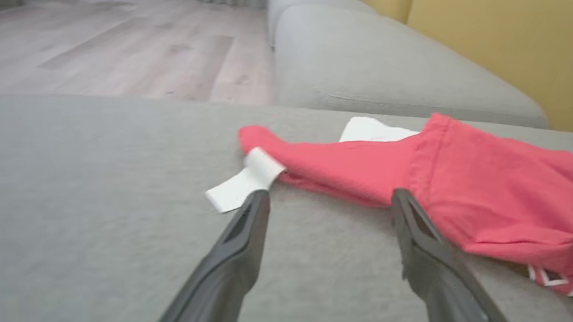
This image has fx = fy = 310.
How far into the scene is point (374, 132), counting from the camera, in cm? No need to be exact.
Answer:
33 cm.
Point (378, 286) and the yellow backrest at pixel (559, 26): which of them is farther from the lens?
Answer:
The yellow backrest at pixel (559, 26).
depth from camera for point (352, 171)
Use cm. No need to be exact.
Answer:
21 cm.
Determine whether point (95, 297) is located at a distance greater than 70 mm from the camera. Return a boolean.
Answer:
True
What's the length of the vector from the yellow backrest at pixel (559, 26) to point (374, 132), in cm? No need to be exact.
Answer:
67 cm.
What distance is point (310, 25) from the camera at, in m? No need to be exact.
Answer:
0.97 m.
